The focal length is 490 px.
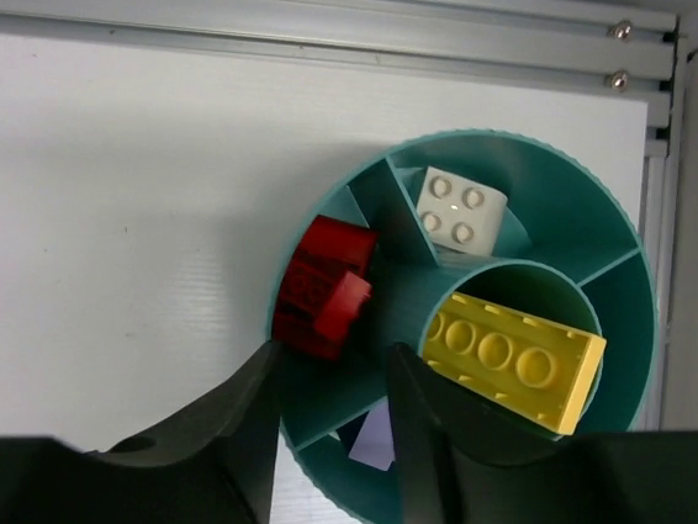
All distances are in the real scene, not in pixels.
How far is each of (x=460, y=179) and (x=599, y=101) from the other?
128 mm

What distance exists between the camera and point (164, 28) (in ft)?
0.811

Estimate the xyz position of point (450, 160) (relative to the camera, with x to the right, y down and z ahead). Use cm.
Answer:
(4.3, -4.3, 20.9)

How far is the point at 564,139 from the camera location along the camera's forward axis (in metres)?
0.278

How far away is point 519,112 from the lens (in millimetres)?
272

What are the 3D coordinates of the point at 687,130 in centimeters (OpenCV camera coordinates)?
(21.8, -8.5, 31.4)

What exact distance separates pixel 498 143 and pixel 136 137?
168 millimetres

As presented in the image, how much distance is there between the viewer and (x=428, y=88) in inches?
10.31

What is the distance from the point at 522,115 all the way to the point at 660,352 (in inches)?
7.32

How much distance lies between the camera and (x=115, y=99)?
232mm

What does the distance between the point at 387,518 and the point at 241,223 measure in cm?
15.1

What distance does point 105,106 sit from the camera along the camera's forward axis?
0.232 meters

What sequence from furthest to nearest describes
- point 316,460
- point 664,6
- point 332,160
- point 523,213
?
point 664,6 → point 332,160 → point 523,213 → point 316,460

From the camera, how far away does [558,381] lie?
0.149 metres

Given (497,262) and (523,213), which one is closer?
(497,262)

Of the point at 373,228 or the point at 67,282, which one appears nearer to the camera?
the point at 373,228

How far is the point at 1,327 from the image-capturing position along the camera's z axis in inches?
8.88

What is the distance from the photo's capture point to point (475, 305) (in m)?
0.179

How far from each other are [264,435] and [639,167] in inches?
11.11

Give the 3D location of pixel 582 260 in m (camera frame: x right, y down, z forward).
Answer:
(0.095, 0.000, 0.198)

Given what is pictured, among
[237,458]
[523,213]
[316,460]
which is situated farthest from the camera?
[523,213]

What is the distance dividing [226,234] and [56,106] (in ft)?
0.322

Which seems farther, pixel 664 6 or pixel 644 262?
pixel 664 6
